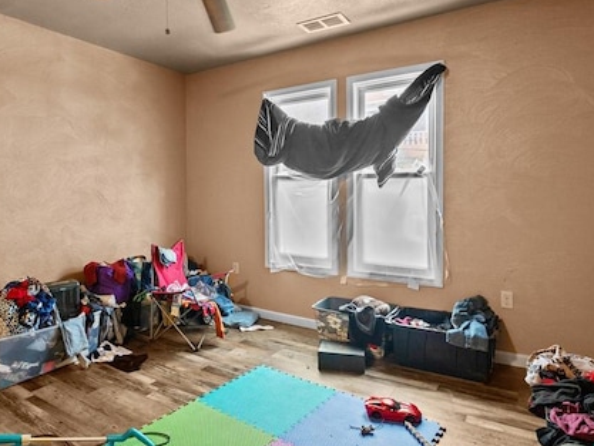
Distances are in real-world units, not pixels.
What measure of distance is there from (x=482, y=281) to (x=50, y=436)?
2955 millimetres

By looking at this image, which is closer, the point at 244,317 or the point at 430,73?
the point at 430,73

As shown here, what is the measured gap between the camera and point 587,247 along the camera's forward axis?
286 cm

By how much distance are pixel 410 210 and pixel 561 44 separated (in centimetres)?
147

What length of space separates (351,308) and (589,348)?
1.53 m

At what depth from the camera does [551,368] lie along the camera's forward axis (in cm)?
257

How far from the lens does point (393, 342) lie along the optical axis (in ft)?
10.2

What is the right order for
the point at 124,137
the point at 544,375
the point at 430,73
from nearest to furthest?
the point at 544,375 → the point at 430,73 → the point at 124,137

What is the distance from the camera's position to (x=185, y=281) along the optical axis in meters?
3.83

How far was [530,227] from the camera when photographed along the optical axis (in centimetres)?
300

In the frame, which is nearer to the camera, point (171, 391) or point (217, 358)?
point (171, 391)

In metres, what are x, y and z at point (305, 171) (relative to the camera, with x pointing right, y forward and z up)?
(0.06, 3.58, 0.46)

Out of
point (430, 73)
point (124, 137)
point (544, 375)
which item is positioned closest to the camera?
point (544, 375)

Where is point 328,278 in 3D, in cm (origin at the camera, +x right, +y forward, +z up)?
(27, 378, -50)

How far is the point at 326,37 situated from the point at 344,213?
155 centimetres

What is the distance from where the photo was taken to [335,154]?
3.42m

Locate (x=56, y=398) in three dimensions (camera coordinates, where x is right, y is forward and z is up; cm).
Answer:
(-152, 244, -110)

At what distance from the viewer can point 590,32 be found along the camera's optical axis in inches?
108

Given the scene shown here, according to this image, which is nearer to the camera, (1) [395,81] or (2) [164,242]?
(1) [395,81]

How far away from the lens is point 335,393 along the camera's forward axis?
8.75 ft

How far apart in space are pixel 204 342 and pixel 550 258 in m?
2.69

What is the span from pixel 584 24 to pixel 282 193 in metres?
2.52

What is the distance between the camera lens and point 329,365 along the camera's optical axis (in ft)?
9.88
